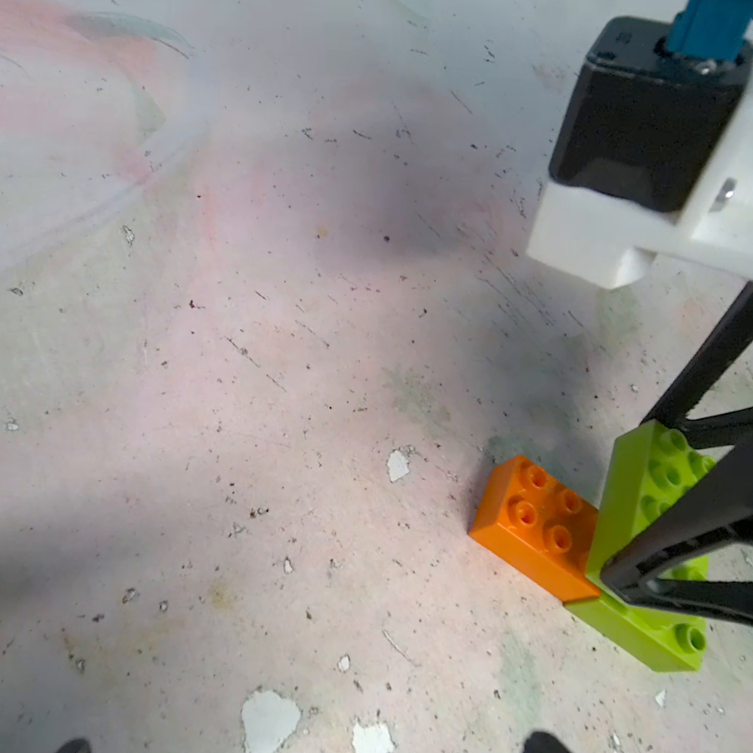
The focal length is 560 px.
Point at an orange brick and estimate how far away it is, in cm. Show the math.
Pixel: (535, 516)
Endpoints: (519, 570), (575, 493)
Span in pixels = sqrt((575 - 519)^2 + (570 - 493)^2) = 95 px
True span: about 3.5 cm
Distance = focal length * true span / span in pixels = 560 * 3.5 / 95 = 20.6 cm
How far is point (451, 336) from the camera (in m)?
0.25
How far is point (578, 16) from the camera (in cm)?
39.6
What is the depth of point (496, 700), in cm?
20.0
